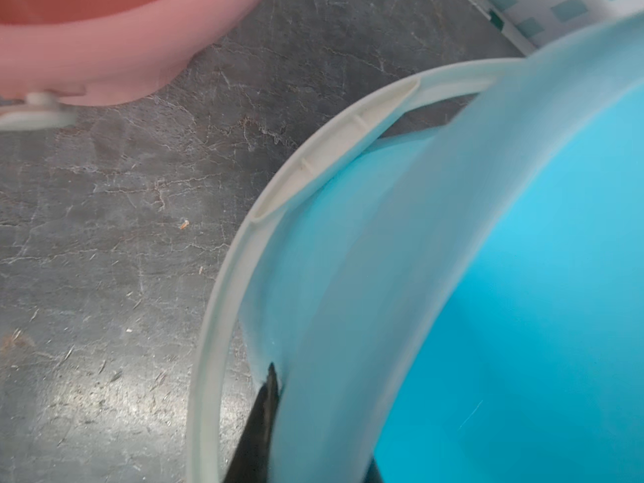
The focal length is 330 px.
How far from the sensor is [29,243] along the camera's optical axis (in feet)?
0.746

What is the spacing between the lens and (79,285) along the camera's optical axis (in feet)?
0.806

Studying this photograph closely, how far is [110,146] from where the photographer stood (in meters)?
0.243

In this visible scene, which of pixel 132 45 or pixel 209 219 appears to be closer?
pixel 132 45

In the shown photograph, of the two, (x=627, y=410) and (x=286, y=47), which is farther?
(x=286, y=47)

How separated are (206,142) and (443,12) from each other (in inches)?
11.96

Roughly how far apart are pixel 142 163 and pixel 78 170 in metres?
0.045

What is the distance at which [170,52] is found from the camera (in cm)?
10.3

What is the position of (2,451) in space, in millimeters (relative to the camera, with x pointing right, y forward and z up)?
(-236, 237, -145)

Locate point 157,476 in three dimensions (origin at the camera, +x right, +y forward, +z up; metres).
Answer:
(-0.145, 0.291, -0.192)

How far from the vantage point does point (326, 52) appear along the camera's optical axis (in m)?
0.316

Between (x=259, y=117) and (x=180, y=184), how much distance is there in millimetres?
90

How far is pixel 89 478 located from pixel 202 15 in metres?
0.333

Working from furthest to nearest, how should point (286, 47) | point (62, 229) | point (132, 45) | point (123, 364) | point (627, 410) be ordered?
point (286, 47) → point (123, 364) → point (62, 229) → point (627, 410) → point (132, 45)

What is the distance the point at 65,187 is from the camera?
0.765 feet

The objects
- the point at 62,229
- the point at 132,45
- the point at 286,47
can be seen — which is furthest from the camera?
the point at 286,47

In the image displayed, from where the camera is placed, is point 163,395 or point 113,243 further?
point 163,395

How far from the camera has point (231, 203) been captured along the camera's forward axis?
0.291m

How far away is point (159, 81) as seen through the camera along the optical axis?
247 millimetres

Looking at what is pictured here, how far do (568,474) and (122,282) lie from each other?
0.301 m

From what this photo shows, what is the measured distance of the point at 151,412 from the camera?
0.282 metres

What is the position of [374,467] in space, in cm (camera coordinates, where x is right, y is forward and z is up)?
(1.0, 6.6, -4.0)

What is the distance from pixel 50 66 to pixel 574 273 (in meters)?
0.211
